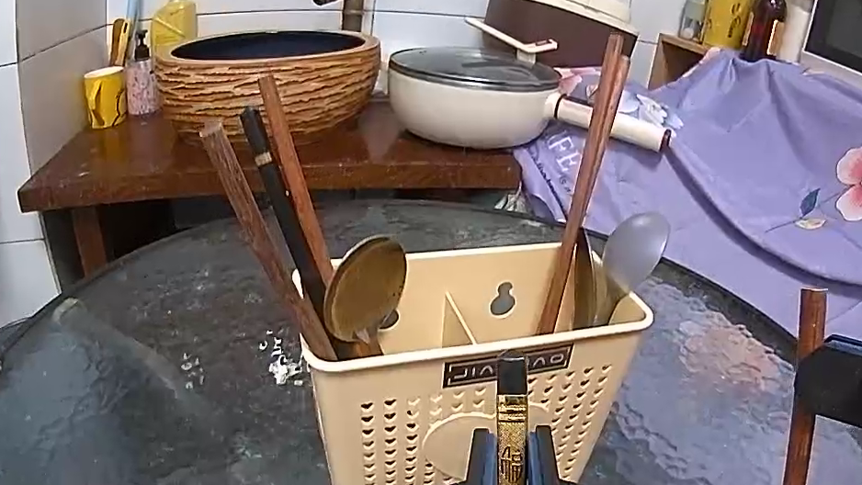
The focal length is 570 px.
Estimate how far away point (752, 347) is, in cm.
51.7
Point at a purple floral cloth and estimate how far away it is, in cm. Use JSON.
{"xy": [836, 194], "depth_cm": 78.5}
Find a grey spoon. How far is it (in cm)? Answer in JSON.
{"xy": [634, 251], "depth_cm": 24.3}
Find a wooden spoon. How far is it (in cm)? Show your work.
Pixel: (363, 290)
Opposite edges: (349, 344), (383, 235)
Span in pixels = √((383 - 349)² + (344 - 235)²) = 114 px
Real span ≈ 4.9 cm
Distance from the camera = focal length × real span / span in pixels = 570 × 4.9 / 114 = 24.5 cm
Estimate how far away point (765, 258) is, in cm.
78.0
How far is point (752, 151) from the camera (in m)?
0.916
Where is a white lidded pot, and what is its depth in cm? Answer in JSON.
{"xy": [470, 94], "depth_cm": 77.1}
